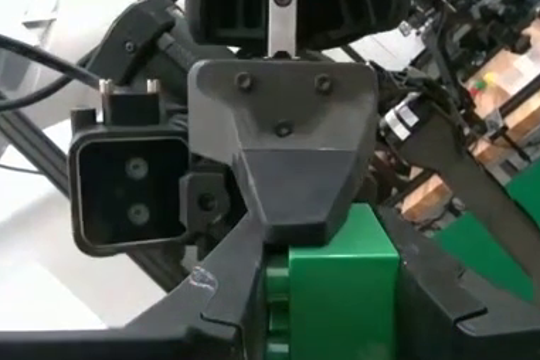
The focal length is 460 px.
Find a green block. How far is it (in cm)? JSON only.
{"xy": [345, 271], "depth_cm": 8.2}
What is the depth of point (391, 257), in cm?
8.2
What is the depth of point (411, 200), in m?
1.63
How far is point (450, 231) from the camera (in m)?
1.53
